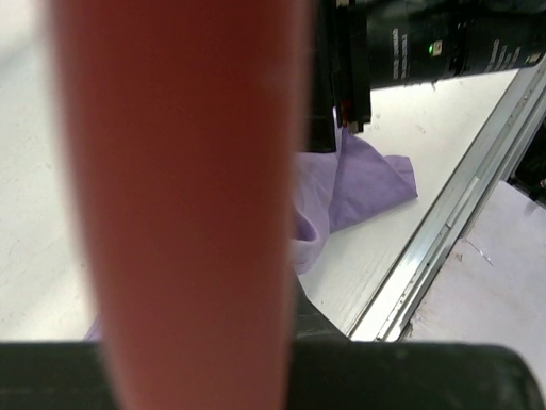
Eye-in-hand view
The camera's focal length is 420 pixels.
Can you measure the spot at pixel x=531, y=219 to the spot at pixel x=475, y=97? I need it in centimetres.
approximately 16 centimetres
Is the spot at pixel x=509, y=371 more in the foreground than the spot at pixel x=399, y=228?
yes
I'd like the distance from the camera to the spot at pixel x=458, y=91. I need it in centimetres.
approximately 52 centimetres
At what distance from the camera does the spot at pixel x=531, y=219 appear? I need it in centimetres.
approximately 45 centimetres
